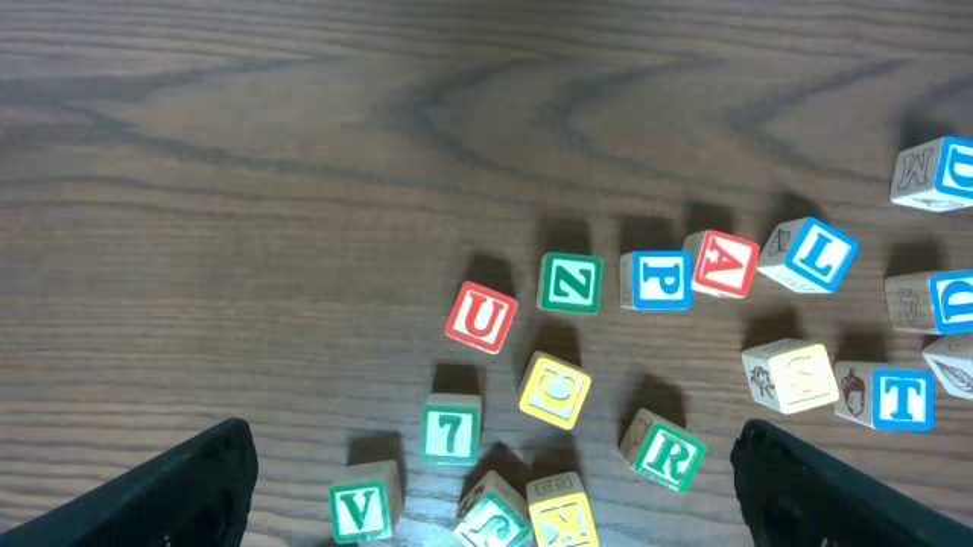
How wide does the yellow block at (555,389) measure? Something like 3.3 centimetres.
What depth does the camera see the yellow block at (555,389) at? Its depth is about 25.4 centimetres.
